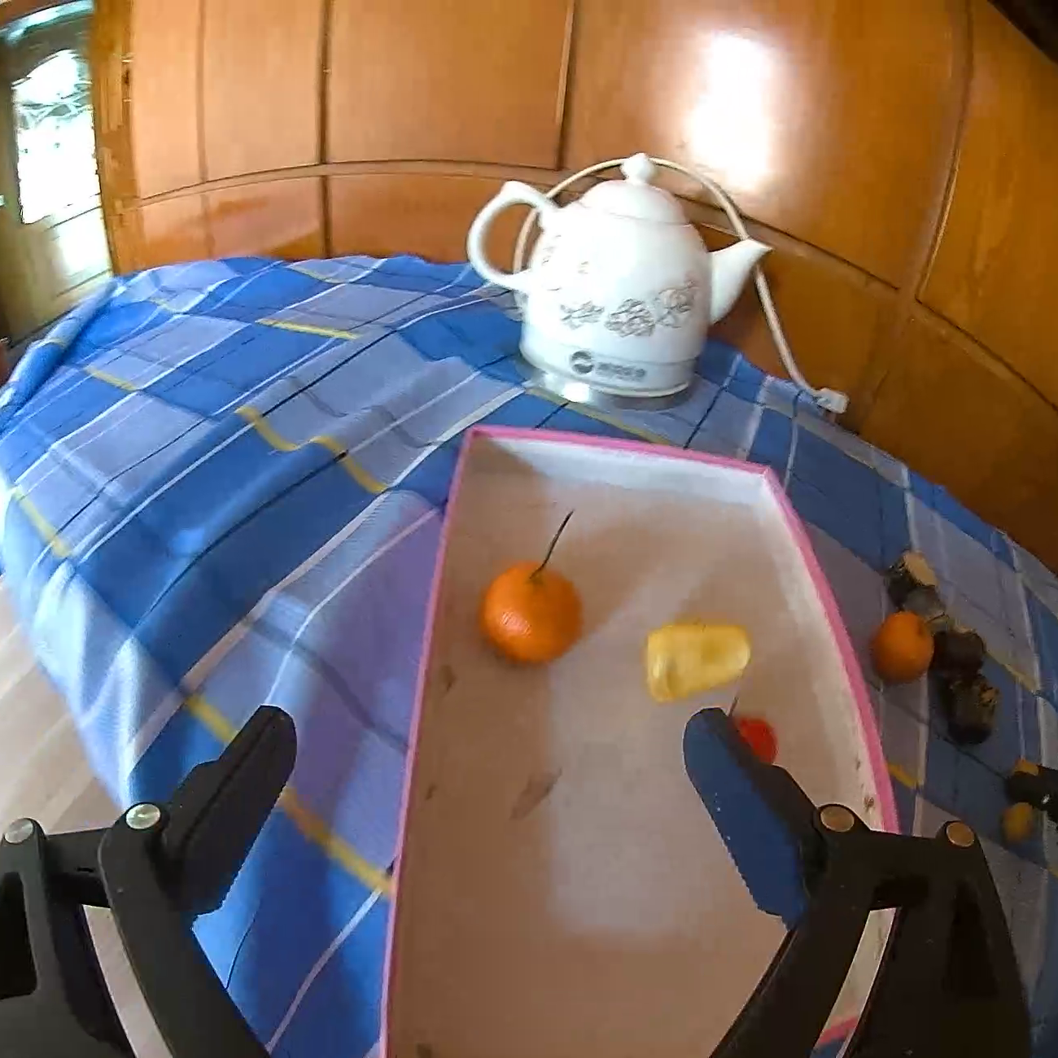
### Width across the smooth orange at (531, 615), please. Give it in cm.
Maybe 4.1 centimetres.

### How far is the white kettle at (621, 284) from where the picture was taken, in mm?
298 millimetres, roughly.

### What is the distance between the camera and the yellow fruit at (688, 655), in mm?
182 millimetres.

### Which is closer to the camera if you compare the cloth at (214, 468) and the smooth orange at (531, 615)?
The smooth orange, by the look of it.

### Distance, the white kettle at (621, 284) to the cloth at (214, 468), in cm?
Looks like 29.7 centimetres.

